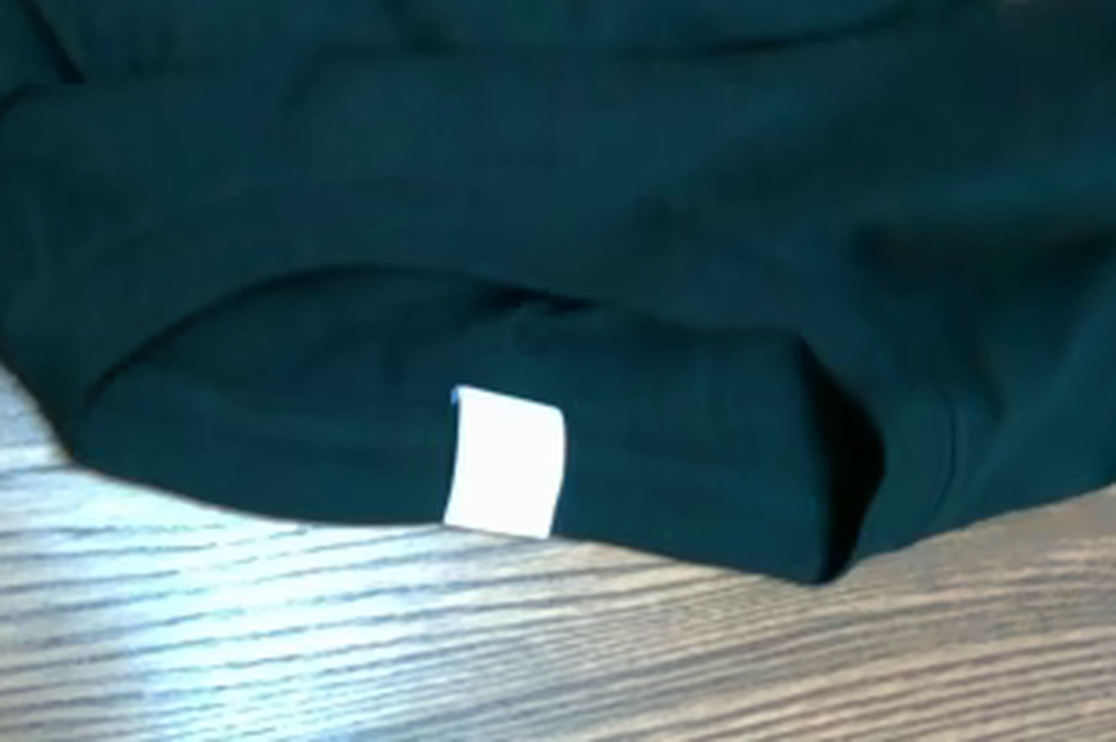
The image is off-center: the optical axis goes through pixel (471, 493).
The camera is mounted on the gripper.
Prompt: Taking the camera as the origin, where is the white label? Express it as x, y, z in millimetres along x right, y down, z forward.
Response: (9, -4, 269)

